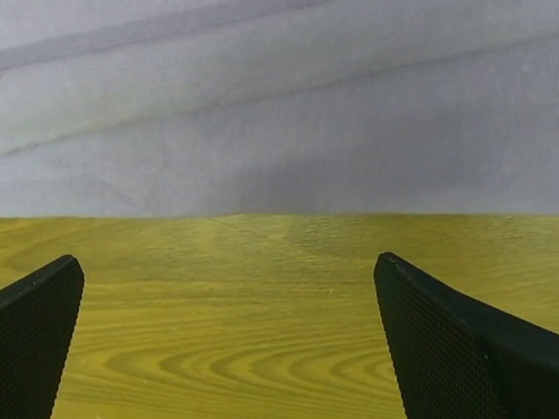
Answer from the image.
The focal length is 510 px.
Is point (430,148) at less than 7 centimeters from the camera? Nope
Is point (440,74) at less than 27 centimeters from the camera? Yep
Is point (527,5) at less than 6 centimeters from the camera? Nope
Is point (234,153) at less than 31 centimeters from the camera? Yep
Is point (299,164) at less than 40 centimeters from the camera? Yep
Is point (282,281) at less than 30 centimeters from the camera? Yep
